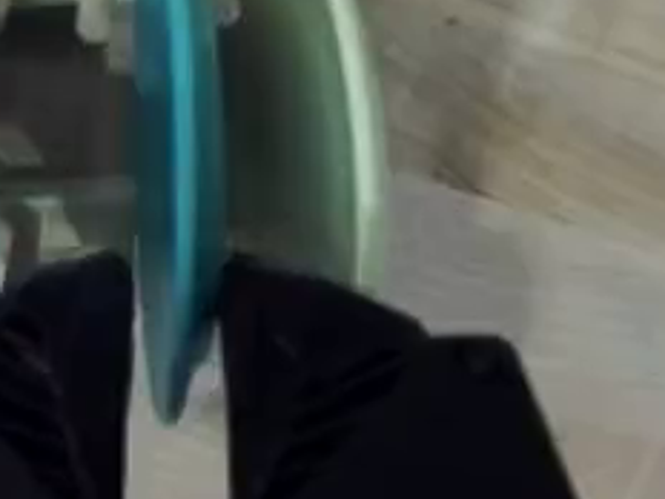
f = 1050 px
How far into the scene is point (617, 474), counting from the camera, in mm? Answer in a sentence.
The camera sees point (617, 474) at a depth of 366mm.
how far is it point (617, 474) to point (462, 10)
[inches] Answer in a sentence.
Going straight from point (617, 474) to point (462, 10) covers 6.5in.
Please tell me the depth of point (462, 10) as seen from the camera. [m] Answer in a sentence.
Along the camera's viewing axis, point (462, 10) is 0.296m out.
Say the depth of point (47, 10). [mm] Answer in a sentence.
Seen from the camera, point (47, 10) lies at a depth of 272mm.
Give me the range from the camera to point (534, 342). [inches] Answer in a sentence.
Along the camera's viewing axis, point (534, 342) is 13.4in out.
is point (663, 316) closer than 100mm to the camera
no
